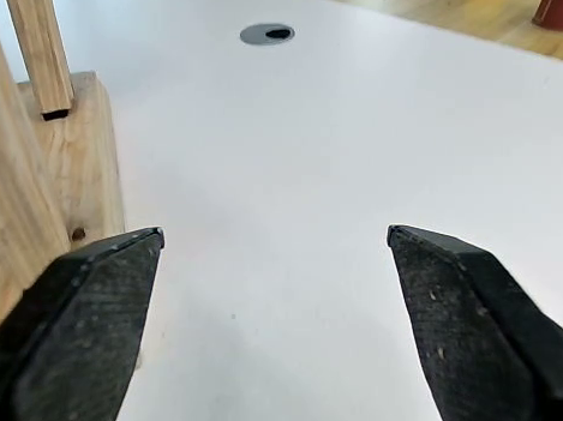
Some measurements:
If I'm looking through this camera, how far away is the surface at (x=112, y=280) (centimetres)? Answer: 7.2 centimetres
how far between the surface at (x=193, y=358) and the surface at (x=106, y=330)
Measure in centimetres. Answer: 9.8 centimetres
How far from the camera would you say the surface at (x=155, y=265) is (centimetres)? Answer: 9.8 centimetres
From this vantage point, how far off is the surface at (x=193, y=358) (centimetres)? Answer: 15.7 centimetres
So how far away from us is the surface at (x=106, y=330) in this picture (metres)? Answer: 0.068 metres
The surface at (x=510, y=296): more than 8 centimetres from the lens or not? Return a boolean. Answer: False
